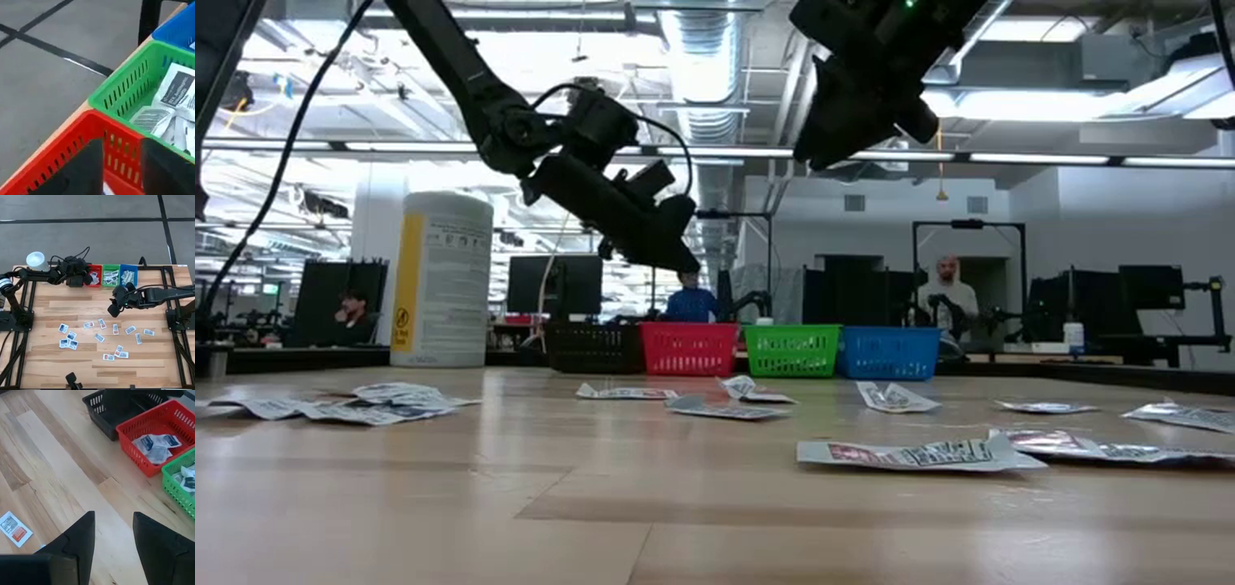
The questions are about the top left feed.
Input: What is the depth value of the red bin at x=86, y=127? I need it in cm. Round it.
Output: 22 centimetres
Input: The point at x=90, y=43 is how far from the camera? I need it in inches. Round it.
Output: 77 inches
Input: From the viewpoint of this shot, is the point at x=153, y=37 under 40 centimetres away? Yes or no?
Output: yes
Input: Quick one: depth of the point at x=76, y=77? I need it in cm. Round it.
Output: 169 centimetres
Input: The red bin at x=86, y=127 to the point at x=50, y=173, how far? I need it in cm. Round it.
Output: 5 centimetres
